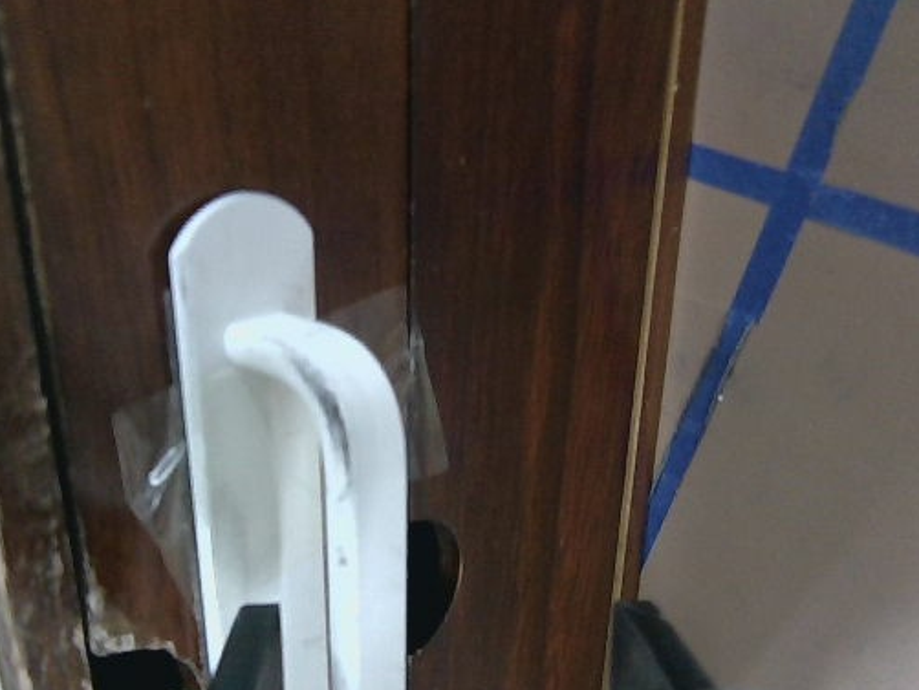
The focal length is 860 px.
Question: in gripper frame, up/down to the drawer seen at column 518, row 269?
Answer: up 6.6 centimeters

Question: The gripper must shift which way to line up with the drawer seen at column 518, row 269, left or right?
Answer: right

Question: Depth to the drawer seen at column 518, row 269, please.
Answer: 20.6 centimeters

